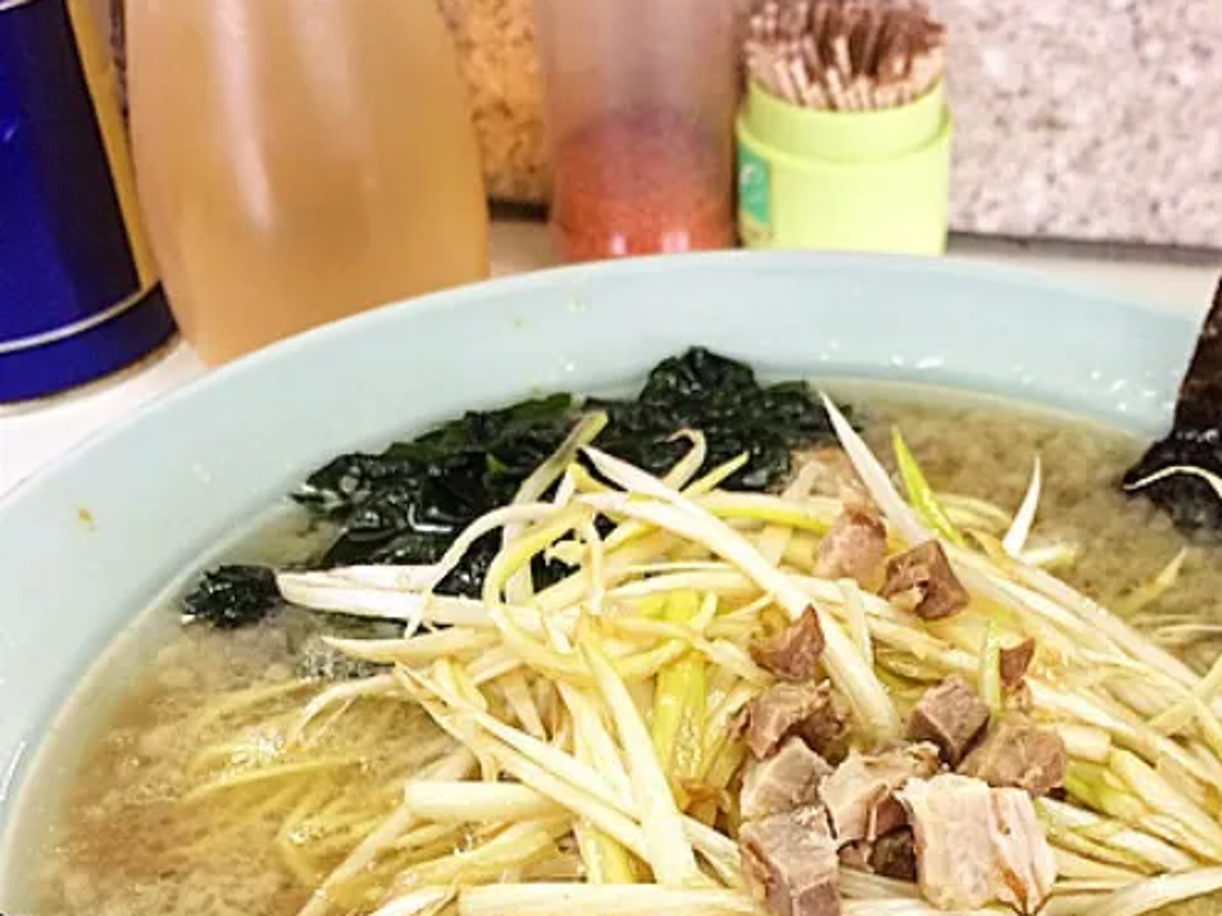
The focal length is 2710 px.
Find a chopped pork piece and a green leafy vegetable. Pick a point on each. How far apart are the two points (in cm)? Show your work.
Chopped pork piece: at (978, 843), depth: about 33.3 cm
Green leafy vegetable: at (507, 453), depth: about 40.6 cm
Offset in the image plane: about 8.7 cm
Depth offset = 40.6 - 33.3 = 7.3 cm
Straight-line distance = sqrt(offset in the image plane^2 + depth offset^2) = sqrt(8.7^2 + 7.3^2) = 11.4 cm
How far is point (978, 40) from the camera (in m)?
0.461
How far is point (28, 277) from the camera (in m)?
0.438
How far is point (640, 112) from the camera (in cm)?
45.9
